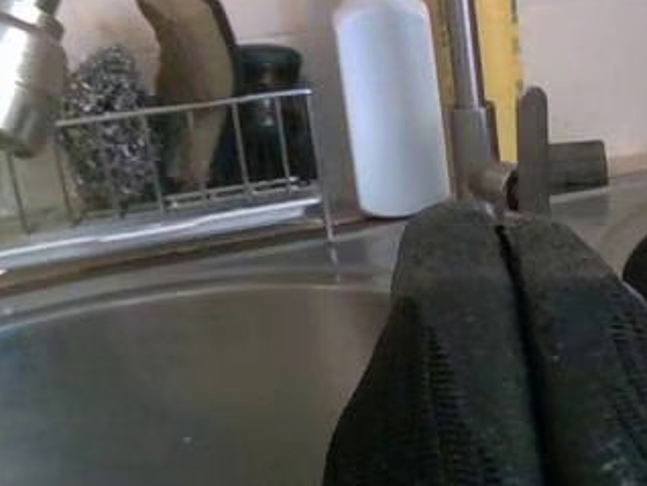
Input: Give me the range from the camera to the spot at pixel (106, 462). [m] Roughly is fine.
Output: 0.43 meters
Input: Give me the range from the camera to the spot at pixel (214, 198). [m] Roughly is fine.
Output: 0.46 meters
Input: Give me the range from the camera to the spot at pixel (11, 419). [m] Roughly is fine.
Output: 0.42 meters
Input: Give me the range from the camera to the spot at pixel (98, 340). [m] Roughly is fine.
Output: 0.43 meters
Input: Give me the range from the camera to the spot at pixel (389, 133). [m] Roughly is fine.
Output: 0.47 meters
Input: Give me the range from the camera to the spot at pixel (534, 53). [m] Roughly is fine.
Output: 0.53 meters
